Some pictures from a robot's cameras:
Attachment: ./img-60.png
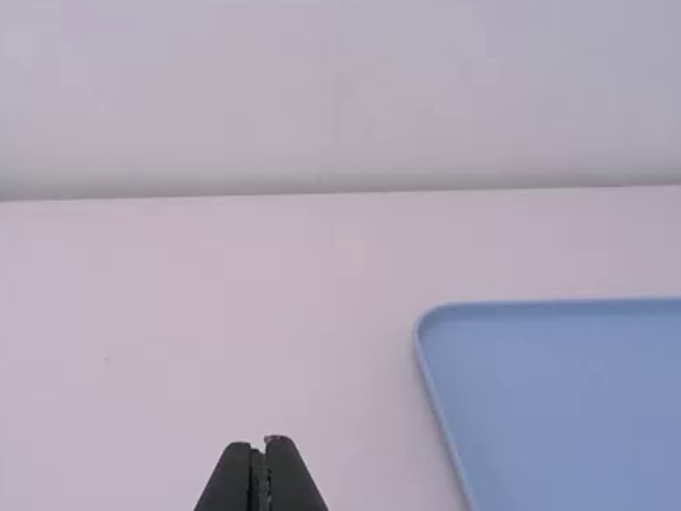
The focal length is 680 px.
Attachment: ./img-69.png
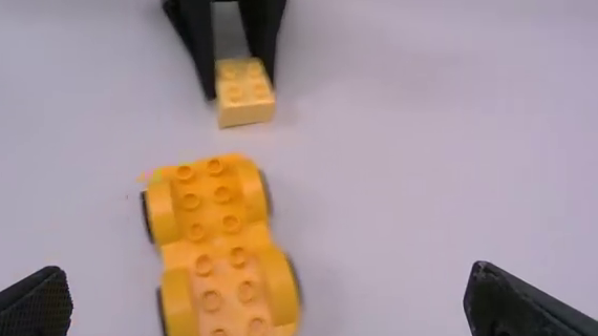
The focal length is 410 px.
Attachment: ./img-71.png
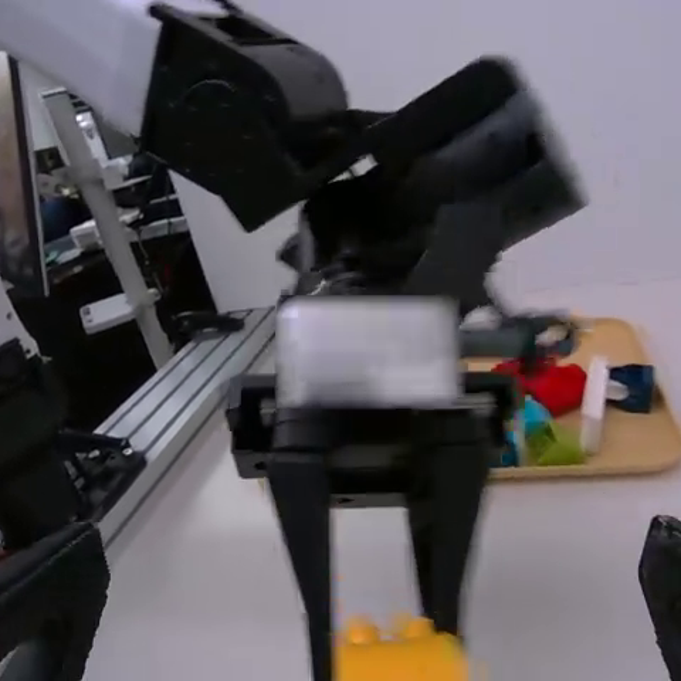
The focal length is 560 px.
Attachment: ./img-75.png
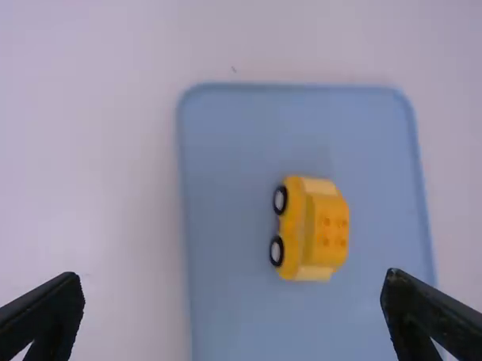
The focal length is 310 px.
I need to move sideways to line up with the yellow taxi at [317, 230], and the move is 7 cm right.
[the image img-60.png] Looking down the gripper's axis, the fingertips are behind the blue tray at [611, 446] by 19 cm.
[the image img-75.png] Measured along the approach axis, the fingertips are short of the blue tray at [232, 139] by 22 cm.
